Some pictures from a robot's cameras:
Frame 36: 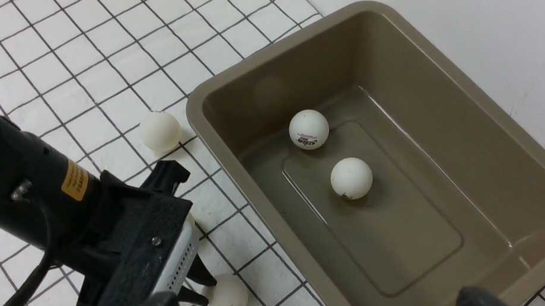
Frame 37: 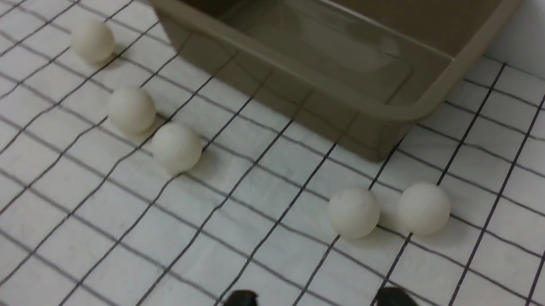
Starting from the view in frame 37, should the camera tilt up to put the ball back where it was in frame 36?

No.

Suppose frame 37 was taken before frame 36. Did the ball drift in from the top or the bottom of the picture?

The bottom.

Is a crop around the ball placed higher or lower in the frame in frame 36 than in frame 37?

Higher.

